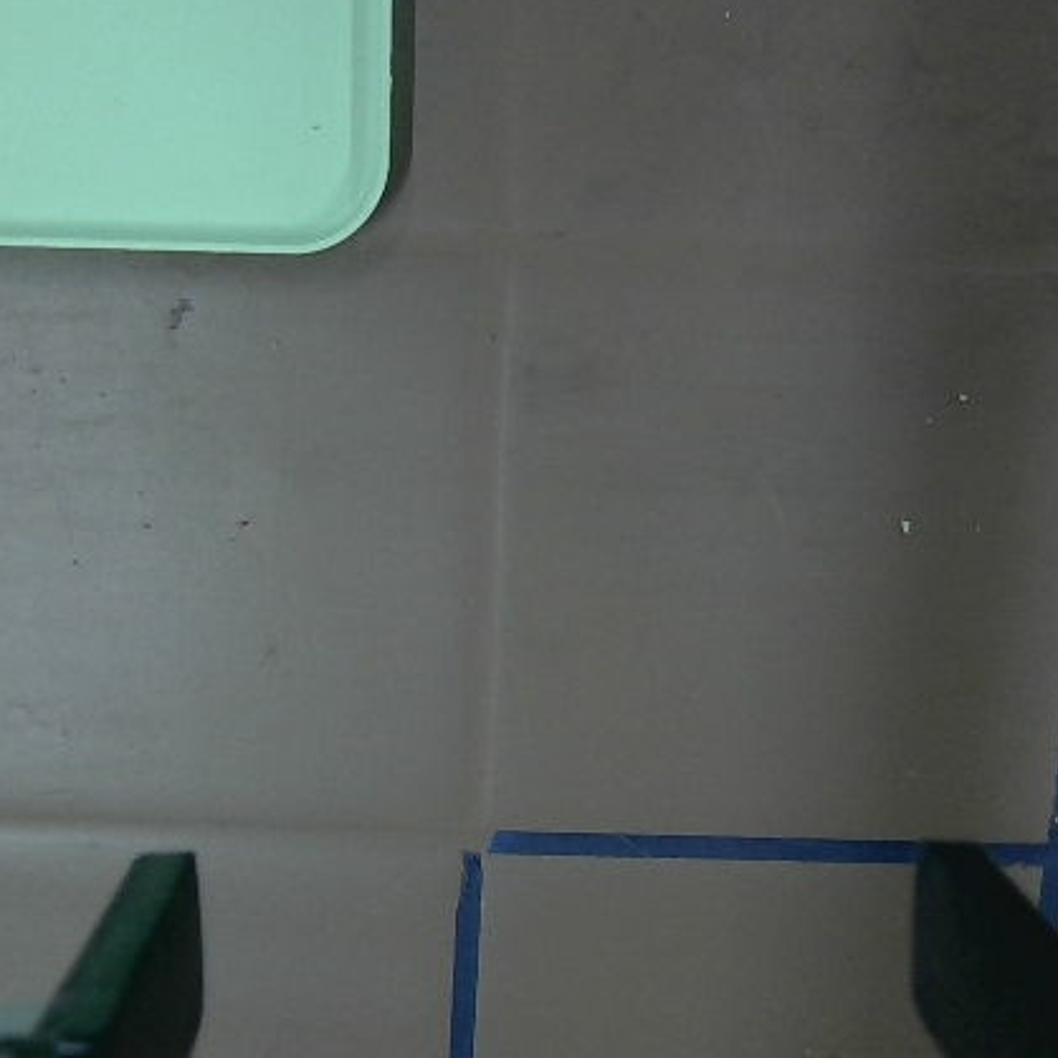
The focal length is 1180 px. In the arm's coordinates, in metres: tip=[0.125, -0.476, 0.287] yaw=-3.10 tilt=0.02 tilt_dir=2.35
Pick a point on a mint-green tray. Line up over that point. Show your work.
Mint-green tray: pixel (6, 46)
Spot straight below the gripper: (492, 519)
Gap right in the picture ≈ -0.166 m
Gap up in the picture ≈ 0.175 m
Picture right, in the arm's axes = (cos(yaw), sin(yaw)) = (cos(-3.10), sin(-3.10)) = (-0.999, -0.042)
Picture up, in the arm's axes = (-sin(yaw), cos(yaw)) = (0.042, -0.999)
Move = gap right × picture right + gap up × picture up = -0.166 × (-0.999, -0.042) + 0.175 × (0.042, -0.999) = (0.173, -0.168) m
Goal = tip + move = (0.125, -0.476) + (0.173, -0.168) = (0.298, -0.644) m
Length of the move = √(0.173² + (-0.168)²) = 0.241 m
Lined up already (within 0.02 m)? 0.241 ≥ 0.02, so no
